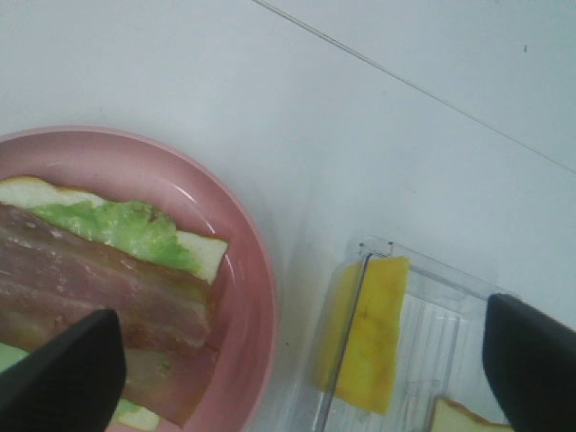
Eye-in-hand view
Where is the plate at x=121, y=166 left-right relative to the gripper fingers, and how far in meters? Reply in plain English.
For the fingers to line up with the plate, the hand should shift 0.100m left.
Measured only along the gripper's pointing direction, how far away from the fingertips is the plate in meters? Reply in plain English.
Projected onto the approach axis, the distance from the fingertips to the plate comes to 0.172m.
